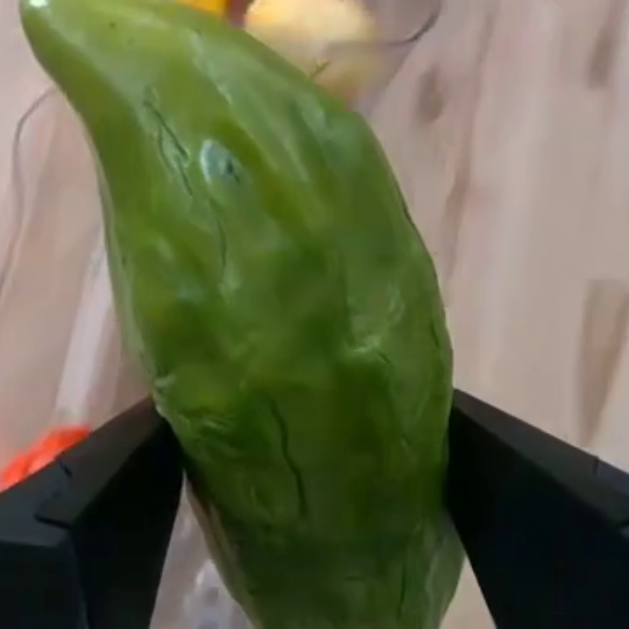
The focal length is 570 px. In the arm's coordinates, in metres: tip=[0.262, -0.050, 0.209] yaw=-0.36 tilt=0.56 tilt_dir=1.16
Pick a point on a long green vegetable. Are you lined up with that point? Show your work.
Long green vegetable: at (278, 332)
Where the gripper would land: (316, 418)
Gap right in the image ≈ -0.009 m
Gap up in the image ≈ 0.009 m
Image right, in the arm's axes = (cos(yaw), sin(yaw)) = (cos(-0.36), sin(-0.36)) = (0.936, -0.352)
Image up, in the arm's axes = (-sin(yaw), cos(yaw)) = (0.352, 0.936)
Move = gap right × image right + gap up × image up = -0.009 × (0.936, -0.352) + 0.009 × (0.352, 0.936) = (-0.005, 0.012) m
Goal = tip + move = (0.262, -0.050) + (-0.005, 0.012) = (0.257, -0.038) m
Length of the move = √((-0.005)² + 0.012²) = 0.013 m
Lined up (within 0.02 m)? 0.013 < 0.02, so yes
